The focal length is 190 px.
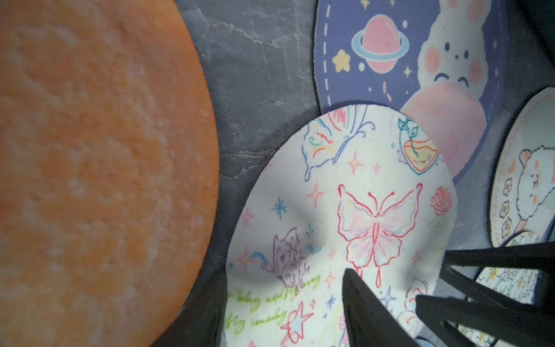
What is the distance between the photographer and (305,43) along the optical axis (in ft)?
0.309

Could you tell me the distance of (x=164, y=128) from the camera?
0.240 ft

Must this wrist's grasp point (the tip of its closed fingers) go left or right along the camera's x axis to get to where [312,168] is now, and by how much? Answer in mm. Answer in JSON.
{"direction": "right", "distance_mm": 18}

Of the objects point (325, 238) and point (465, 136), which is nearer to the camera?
point (325, 238)

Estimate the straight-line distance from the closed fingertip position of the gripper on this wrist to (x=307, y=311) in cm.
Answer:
4.1

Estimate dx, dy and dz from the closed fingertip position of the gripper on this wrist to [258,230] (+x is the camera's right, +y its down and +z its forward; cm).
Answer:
(-1.0, -2.3, 0.3)

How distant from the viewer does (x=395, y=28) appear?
0.111 meters

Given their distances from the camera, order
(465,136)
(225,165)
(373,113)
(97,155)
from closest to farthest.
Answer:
(97,155)
(225,165)
(373,113)
(465,136)

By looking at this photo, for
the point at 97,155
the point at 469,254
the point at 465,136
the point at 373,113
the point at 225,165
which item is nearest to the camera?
the point at 97,155

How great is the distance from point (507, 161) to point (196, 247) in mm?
273

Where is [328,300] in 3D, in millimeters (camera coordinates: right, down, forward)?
(32, 76, 123)

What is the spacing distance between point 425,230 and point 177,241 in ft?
0.562

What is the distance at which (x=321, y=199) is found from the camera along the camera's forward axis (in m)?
0.108

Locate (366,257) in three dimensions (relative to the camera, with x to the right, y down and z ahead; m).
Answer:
(0.059, 0.054, 0.130)

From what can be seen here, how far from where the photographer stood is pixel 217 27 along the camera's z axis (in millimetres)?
80

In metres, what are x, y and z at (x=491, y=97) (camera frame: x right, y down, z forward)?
(0.171, -0.056, 0.156)

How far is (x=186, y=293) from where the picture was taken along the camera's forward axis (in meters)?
0.084

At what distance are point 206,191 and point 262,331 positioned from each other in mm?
82

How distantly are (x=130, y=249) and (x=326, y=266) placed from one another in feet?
0.327

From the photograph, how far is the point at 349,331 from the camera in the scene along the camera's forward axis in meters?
0.084

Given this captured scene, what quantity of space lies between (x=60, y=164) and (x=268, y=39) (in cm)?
8.9

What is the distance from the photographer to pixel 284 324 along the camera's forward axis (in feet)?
0.370

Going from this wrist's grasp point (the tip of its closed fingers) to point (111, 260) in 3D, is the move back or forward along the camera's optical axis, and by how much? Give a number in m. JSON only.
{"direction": "back", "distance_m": 0.023}

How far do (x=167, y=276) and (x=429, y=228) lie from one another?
17.9 cm

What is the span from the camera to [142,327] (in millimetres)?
80

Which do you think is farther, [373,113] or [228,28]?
[373,113]

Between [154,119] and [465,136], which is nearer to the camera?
[154,119]
